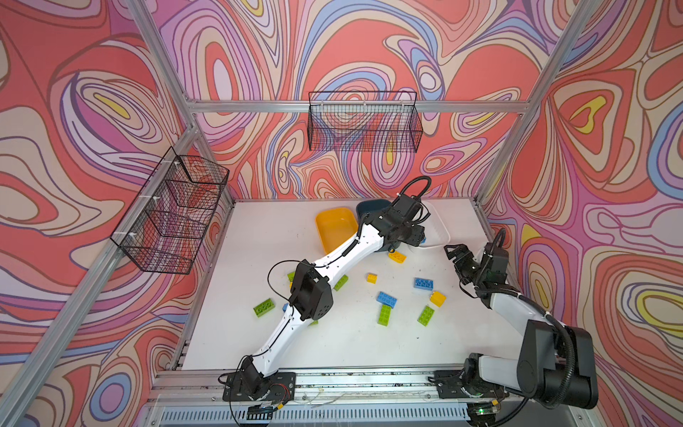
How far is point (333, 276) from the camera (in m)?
0.574
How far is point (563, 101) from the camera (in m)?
0.811
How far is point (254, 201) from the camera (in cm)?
128.4
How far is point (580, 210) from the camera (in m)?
0.736
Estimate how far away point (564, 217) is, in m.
0.798
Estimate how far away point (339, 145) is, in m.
1.079
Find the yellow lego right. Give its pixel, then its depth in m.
(437, 298), 0.909 m
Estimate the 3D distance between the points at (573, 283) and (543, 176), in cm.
35.9
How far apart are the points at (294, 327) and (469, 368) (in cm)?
46.3
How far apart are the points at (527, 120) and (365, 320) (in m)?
0.935
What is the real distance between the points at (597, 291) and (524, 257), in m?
0.300
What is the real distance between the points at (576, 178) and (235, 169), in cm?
122.4
